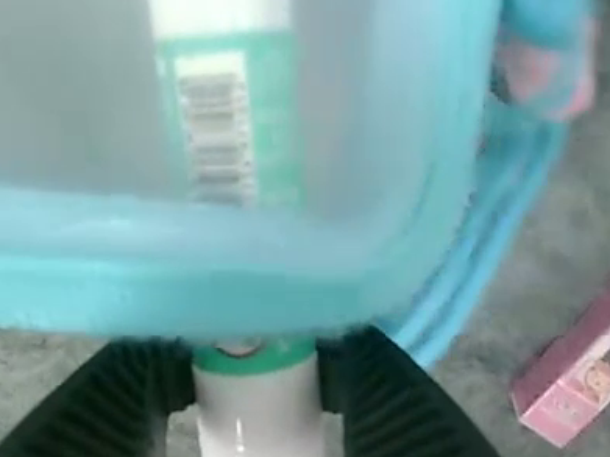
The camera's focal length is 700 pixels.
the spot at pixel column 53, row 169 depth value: 184 millimeters.
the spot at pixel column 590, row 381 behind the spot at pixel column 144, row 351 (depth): 97 millimeters.
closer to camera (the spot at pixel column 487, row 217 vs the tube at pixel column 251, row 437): The tube at pixel column 251, row 437.
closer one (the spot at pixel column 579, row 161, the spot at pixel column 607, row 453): The spot at pixel column 579, row 161.
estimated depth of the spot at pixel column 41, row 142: 182 millimeters.
